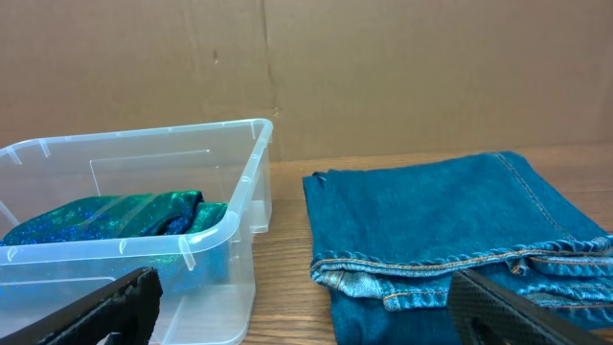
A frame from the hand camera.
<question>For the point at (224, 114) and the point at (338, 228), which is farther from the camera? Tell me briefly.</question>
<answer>It's the point at (224, 114).</answer>
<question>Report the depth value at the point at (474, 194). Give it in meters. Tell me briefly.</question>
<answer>About 0.341 m from the camera.</answer>
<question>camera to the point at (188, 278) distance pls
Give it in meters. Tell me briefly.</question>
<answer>Somewhere near 0.224 m.</answer>
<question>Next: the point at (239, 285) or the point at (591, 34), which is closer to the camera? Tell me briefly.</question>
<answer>I'd say the point at (239, 285).</answer>
